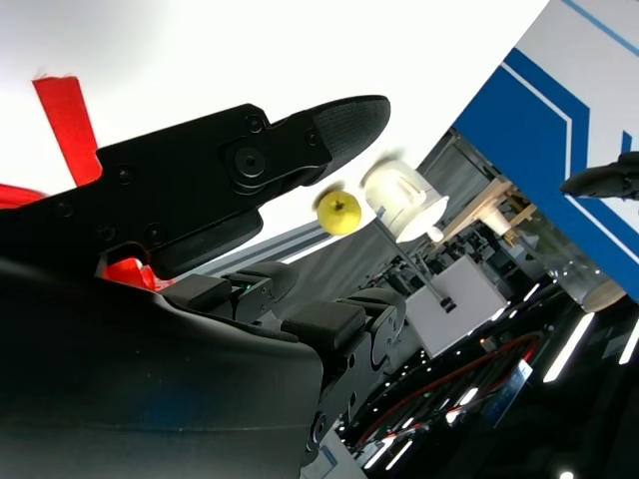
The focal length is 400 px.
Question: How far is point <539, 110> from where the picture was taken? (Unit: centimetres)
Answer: 105.2

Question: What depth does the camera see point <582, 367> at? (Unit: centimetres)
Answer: 366.3

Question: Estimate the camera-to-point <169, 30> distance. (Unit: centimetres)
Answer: 21.0

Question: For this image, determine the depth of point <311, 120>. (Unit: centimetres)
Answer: 9.2

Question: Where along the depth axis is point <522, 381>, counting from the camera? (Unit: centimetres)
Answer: 404.1

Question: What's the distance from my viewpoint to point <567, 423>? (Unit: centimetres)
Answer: 313.3

